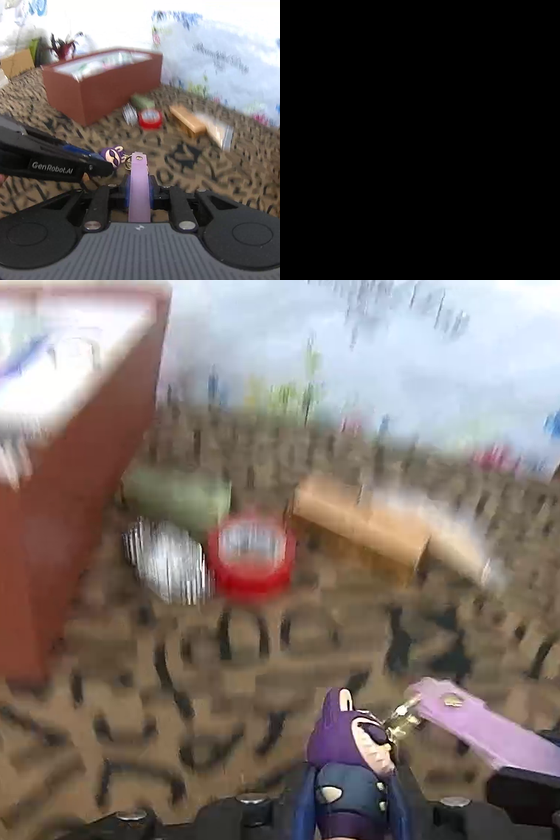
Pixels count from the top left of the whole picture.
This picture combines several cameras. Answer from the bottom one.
nearer the camera? the silver roll located at (166, 558) or the lilac strap located at (499, 739)
=> It's the lilac strap.
Find the distance between the wooden block located at (362, 529) and the camera. In inches, please.
=> I'd say 12.3 inches.
For the silver roll located at (166, 558), is its width over 3 inches?
=> no
